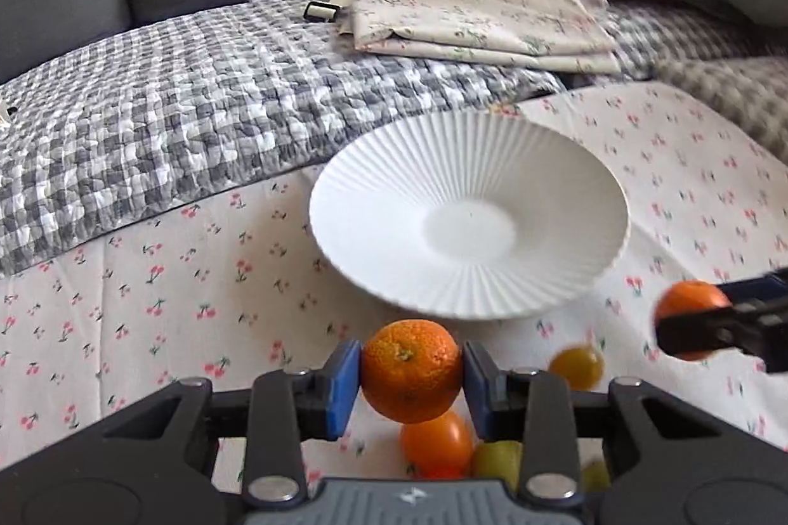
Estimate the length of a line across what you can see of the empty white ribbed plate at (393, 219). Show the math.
Real size ≈ 21.0 cm
Opposite edges: (309, 215), (629, 215)
Size in the image = 629 − 309 = 320 px
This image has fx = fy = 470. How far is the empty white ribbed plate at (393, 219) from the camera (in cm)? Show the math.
Depth = focal length × real size / size in the image = 470 × 21.0 / 320 = 30.8 cm
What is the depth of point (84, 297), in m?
0.31
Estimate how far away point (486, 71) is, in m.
0.47
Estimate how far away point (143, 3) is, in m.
0.68
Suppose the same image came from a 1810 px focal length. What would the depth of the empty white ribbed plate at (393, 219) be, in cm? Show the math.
Depth = focal length × real size / size in the image = 1810 × 21.0 / 320 = 118.8 cm
